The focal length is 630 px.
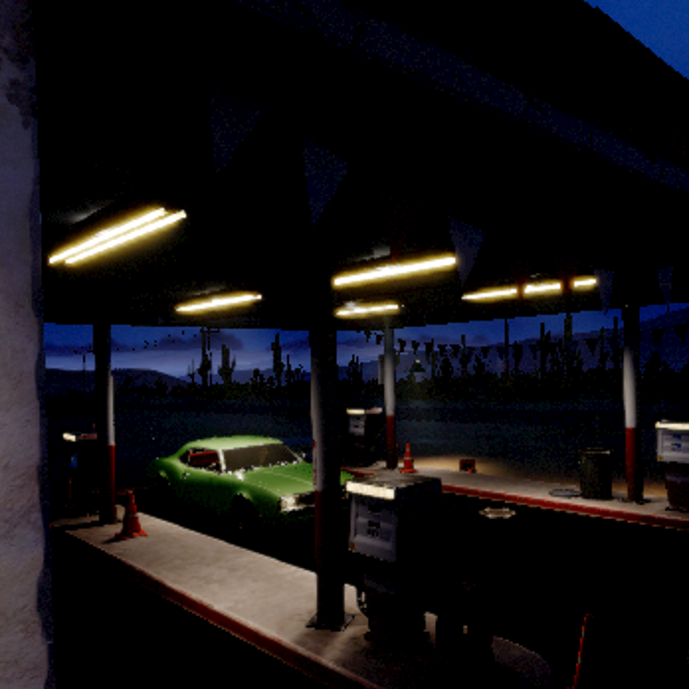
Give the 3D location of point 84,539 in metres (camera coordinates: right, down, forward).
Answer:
(-4.11, 3.13, 10.14)

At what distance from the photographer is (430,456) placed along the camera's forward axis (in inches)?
743

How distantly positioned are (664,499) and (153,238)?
10.0 m

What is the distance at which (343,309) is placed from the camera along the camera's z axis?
14915 mm

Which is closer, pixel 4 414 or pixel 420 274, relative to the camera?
pixel 4 414

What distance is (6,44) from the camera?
66.2 inches

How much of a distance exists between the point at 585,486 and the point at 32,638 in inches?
457

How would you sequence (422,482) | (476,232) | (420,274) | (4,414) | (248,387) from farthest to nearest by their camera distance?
1. (248,387)
2. (420,274)
3. (422,482)
4. (476,232)
5. (4,414)

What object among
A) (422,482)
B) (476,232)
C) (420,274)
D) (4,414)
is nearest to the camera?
(4,414)

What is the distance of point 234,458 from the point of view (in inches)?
458

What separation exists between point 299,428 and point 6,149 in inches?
1124

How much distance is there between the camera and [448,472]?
1532 centimetres

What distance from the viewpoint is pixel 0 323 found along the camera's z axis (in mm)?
1631

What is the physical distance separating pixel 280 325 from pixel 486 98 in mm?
15603

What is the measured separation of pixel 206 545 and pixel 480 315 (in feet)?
33.0

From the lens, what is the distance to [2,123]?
1.66 metres

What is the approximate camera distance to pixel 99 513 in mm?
11134

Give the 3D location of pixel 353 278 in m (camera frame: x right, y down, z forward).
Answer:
(0.16, -0.93, 9.15)

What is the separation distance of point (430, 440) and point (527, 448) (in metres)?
4.24

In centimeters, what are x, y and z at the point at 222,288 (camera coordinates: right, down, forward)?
(-213, -97, 1146)

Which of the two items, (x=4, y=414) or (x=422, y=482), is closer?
(x=4, y=414)

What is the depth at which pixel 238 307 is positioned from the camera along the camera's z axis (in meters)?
14.7
